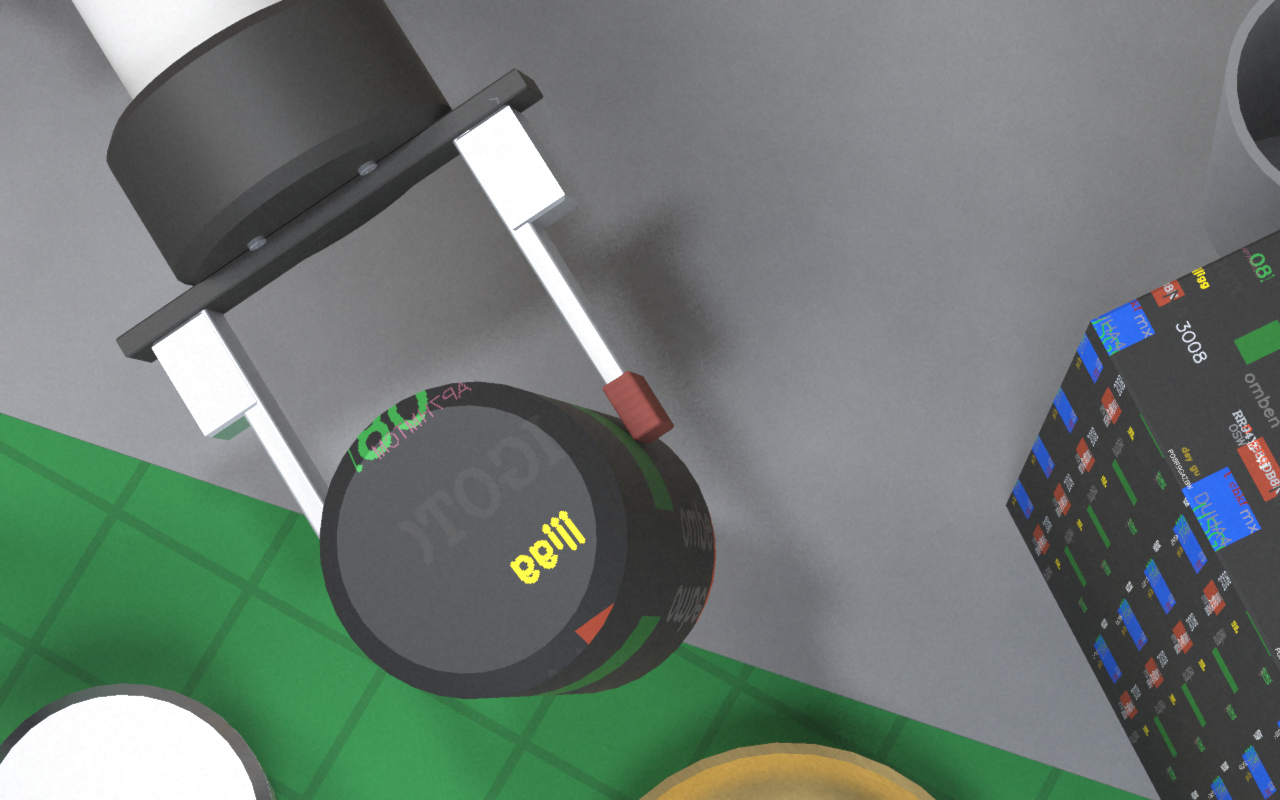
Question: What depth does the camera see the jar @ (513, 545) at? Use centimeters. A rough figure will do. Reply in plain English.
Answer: Depth: 88 cm.

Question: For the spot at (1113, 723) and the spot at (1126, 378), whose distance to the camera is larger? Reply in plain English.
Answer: Looks like the spot at (1113, 723).

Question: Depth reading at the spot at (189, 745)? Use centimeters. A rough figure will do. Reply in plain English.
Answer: The depth is 104 cm.

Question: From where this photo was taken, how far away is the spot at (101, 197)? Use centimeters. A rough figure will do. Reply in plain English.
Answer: I'd estimate 112 cm.

